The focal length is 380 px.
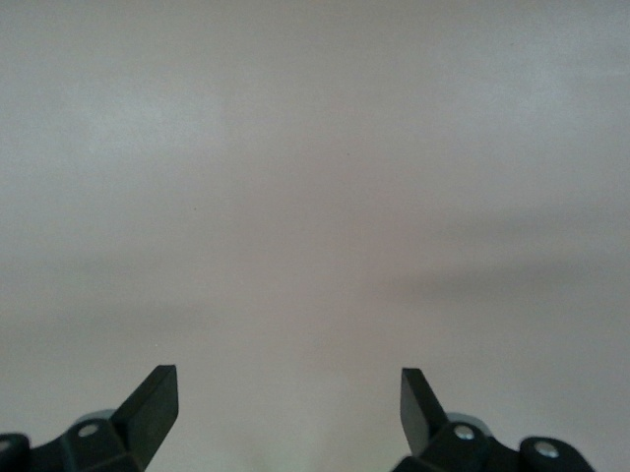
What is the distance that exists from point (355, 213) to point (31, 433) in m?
0.64

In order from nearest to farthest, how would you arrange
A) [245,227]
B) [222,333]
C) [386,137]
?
1. [386,137]
2. [245,227]
3. [222,333]

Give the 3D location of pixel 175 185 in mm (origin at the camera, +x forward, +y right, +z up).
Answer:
(526, -196, 72)

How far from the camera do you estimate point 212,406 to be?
600 mm

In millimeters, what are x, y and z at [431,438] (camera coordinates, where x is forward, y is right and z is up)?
(113, 34, -60)

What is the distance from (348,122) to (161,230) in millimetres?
301

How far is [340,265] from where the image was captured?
1.781 feet

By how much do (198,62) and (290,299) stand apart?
34.4 cm

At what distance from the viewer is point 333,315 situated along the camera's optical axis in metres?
0.56

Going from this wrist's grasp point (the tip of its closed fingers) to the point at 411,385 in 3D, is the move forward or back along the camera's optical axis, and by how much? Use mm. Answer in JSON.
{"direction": "back", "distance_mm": 33}

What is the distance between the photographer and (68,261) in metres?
0.55

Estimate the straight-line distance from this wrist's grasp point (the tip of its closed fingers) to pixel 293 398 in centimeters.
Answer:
47.0

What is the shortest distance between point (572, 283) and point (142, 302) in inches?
24.59

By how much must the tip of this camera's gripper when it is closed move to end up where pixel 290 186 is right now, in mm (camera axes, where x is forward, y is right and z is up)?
(357, -25, 130)

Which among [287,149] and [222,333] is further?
[222,333]

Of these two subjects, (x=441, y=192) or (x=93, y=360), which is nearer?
(x=441, y=192)

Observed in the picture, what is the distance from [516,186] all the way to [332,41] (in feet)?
1.01

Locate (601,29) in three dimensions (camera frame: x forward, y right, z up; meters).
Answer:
(0.466, 0.350, 0.256)

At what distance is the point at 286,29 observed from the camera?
1.566 feet

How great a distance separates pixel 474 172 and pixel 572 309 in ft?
0.82

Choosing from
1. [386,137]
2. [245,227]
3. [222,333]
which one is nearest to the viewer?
[386,137]

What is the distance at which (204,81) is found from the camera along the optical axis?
1.621ft

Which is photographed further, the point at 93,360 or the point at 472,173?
the point at 93,360

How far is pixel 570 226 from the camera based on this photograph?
51.9cm

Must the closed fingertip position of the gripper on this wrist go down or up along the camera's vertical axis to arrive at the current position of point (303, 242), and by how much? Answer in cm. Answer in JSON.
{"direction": "up", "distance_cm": 5.3}

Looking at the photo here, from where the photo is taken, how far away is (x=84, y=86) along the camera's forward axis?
499mm

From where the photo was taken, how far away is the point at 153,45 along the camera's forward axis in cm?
48.6
